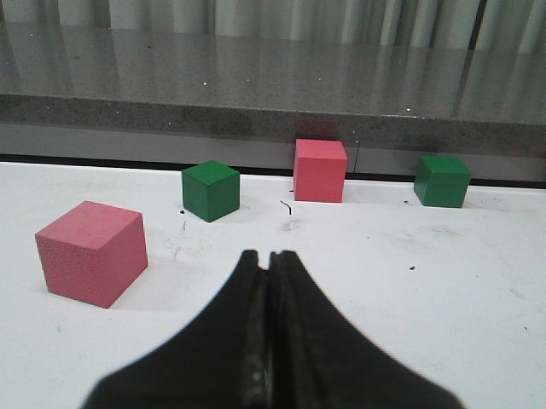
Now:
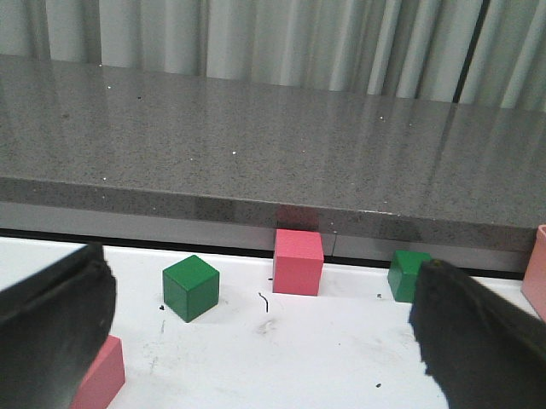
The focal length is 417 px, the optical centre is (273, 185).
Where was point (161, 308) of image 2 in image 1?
[181, 212]
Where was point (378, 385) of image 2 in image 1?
[412, 268]
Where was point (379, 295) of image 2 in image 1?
[406, 201]
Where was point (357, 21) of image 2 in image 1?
out of view
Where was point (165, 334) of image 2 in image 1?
[186, 231]
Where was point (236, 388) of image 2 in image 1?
hidden
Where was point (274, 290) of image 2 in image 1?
[296, 199]
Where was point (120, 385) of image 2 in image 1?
[143, 268]
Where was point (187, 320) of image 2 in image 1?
[208, 220]
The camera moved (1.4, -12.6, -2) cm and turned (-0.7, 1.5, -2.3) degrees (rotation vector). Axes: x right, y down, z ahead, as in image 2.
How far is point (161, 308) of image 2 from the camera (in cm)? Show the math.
Same point in image 1: (181, 212)
Lens distortion: small
Corrected for the turn = (181, 212) rotated by (0.7, -1.5, 2.3) degrees = (169, 203)
Shift in y = 203 − 308 = -105 px
Pixels from centre = 203 − 185 = 18 px
Depth = (focal length × move down − pixels from centre × move ahead) / shift = (417 × (-12.6) − 18 × (-2)) / (-105) = (-5254.2 − (-36)) / (-105) = -5218.2 / (-105) = 49.7 cm
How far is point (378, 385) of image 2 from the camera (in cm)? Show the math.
Same point in image 1: (412, 268)
Lens distortion: small
Corrected for the turn = (412, 268) rotated by (0.7, -1.5, 2.3) degrees = (396, 267)
Shift in y = 267 − 385 = -118 px
Pixels from centre = 267 − 185 = 82 px
Depth = (focal length × move down − pixels from centre × move ahead) / shift = (417 × (-12.6) − 82 × (-2)) / (-118) = (-5254.2 − (-164)) / (-118) = -5090.2 / (-118) = 43.1 cm
